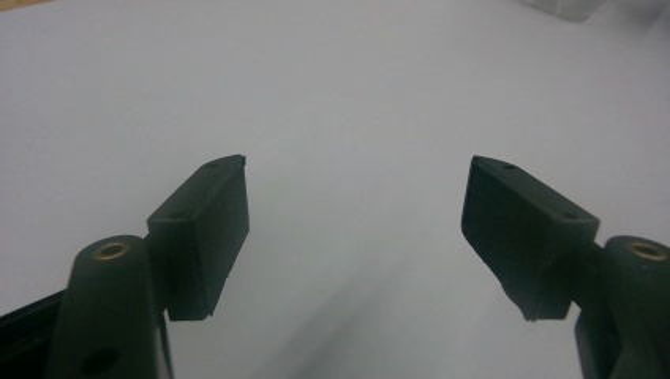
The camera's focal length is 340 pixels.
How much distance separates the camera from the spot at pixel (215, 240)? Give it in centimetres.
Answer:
8.3 cm
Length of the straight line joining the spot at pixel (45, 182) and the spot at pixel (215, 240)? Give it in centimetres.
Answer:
14.4 cm
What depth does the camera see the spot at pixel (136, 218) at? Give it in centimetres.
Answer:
16.1 cm
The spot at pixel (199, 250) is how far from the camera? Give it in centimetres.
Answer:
7.5 cm
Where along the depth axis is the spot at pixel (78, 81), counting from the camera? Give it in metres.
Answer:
0.222 m
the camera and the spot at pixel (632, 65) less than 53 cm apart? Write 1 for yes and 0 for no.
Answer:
1
